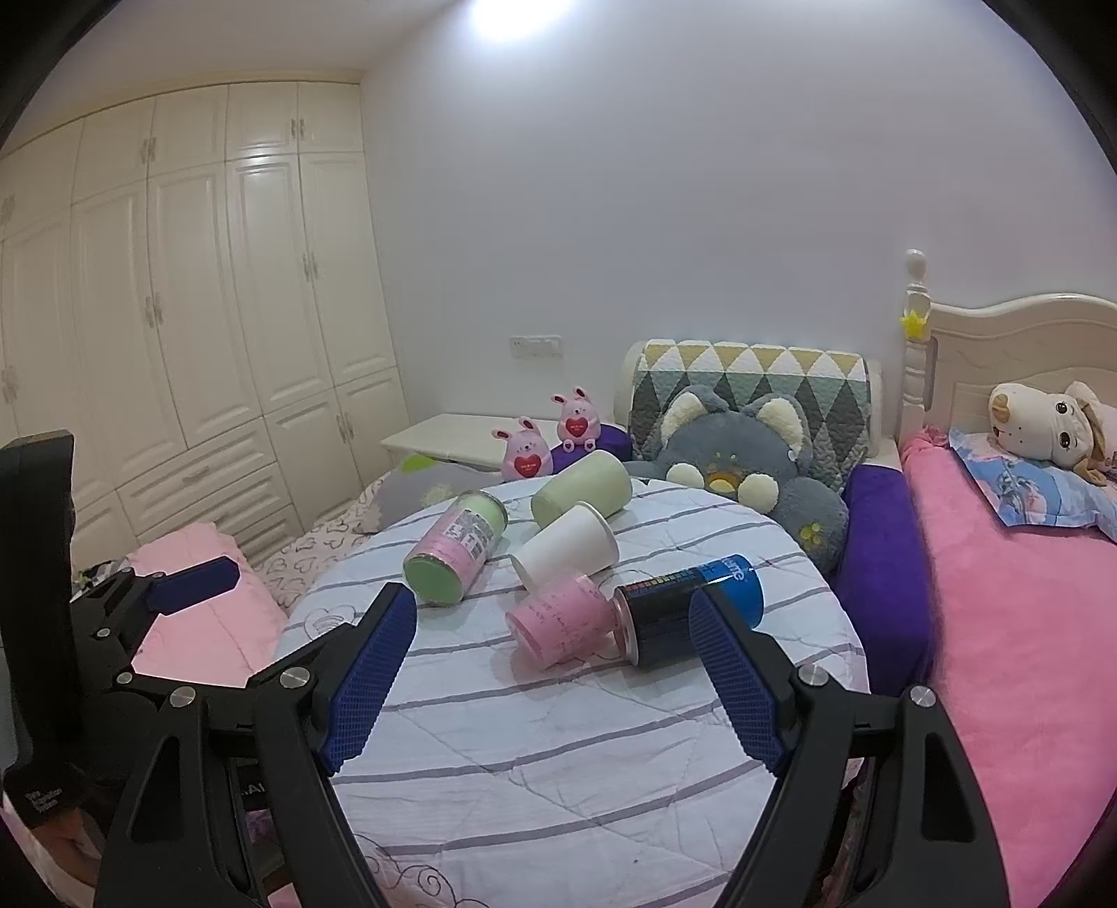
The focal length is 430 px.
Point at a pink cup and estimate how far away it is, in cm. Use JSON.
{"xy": [560, 622], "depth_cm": 30.7}
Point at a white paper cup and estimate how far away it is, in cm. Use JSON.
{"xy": [579, 543], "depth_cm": 39.2}
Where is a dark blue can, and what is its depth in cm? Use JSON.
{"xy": [653, 610], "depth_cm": 29.1}
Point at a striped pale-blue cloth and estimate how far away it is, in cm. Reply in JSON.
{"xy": [595, 780], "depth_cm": 22.2}
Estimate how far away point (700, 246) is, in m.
1.086
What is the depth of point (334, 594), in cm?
43.4
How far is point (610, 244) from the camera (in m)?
1.247
